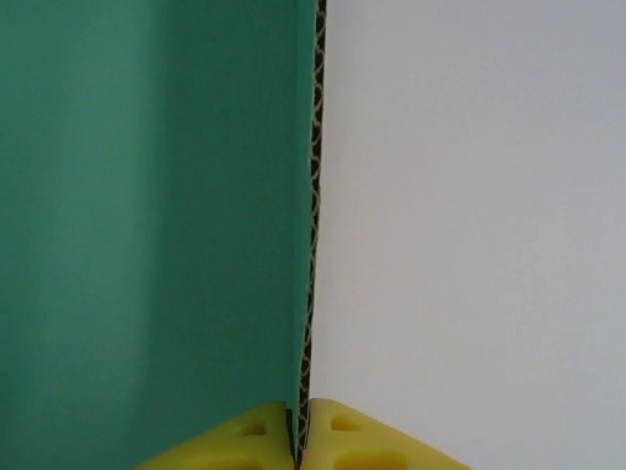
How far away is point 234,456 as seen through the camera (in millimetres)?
71

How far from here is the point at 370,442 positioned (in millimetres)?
74

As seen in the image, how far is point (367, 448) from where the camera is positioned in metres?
0.072

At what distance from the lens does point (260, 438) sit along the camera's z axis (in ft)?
0.249

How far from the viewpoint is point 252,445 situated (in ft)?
0.239

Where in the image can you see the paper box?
(104, 195)

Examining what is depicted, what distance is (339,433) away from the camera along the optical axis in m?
0.077

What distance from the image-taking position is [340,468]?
0.070 m
